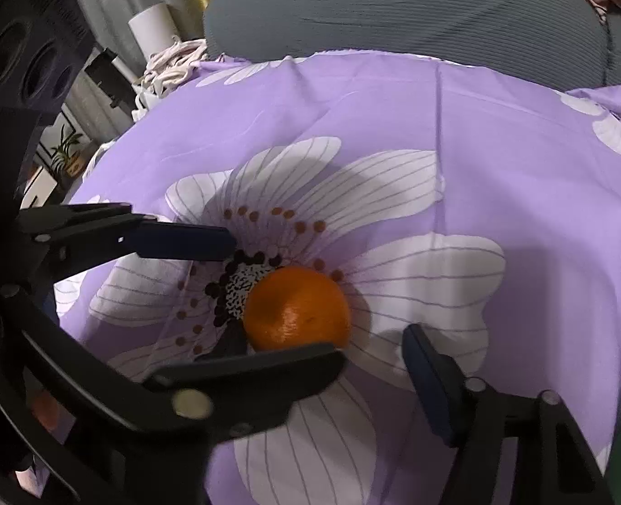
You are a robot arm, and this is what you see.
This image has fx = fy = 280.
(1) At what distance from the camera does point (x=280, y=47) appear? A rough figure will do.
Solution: Around 41 cm.
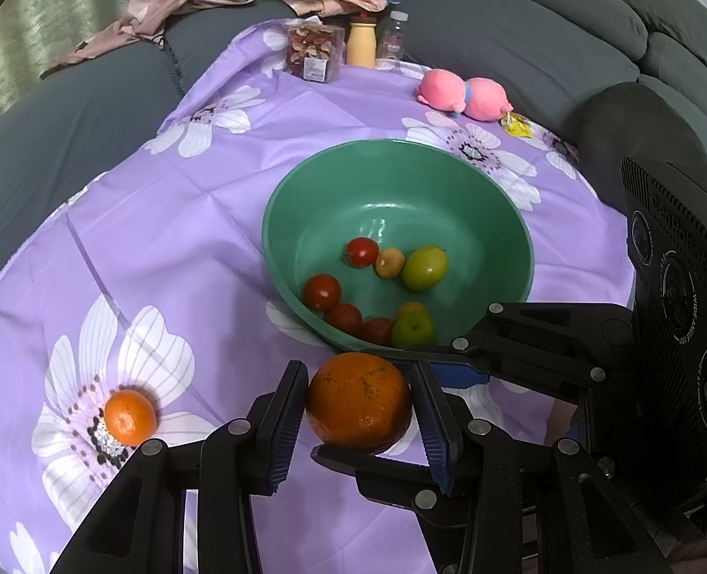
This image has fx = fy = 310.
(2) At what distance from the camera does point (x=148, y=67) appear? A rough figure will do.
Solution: Around 33 cm.
